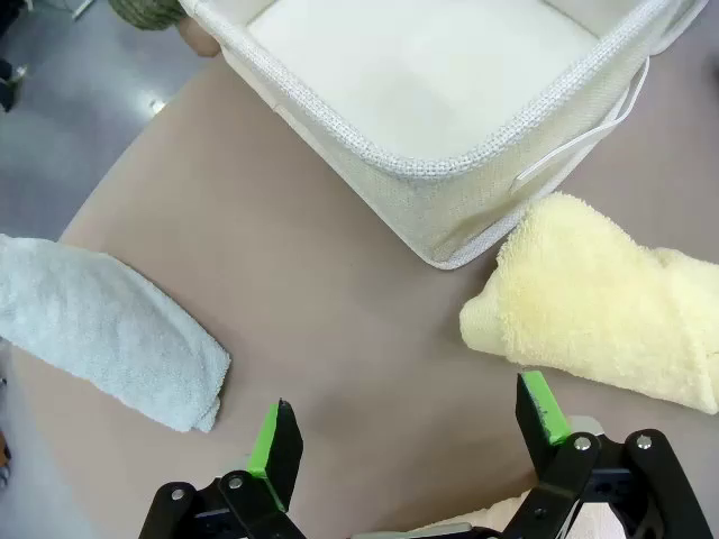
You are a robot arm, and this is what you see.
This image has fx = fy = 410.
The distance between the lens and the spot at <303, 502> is 9.7 in.
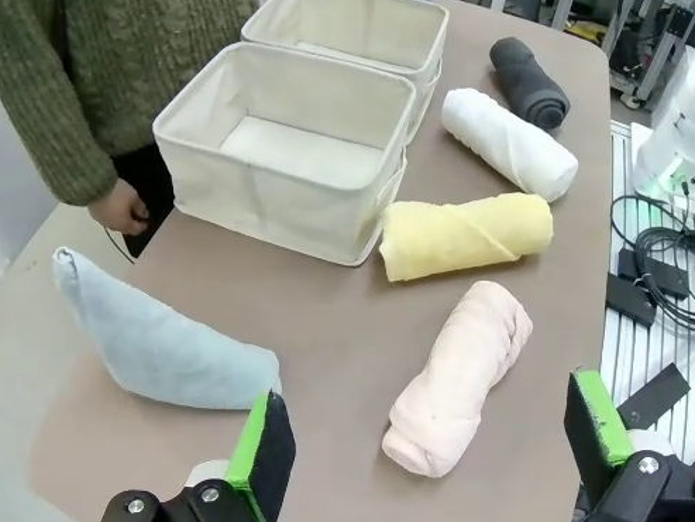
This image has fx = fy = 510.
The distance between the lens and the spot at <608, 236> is 26.9 in.
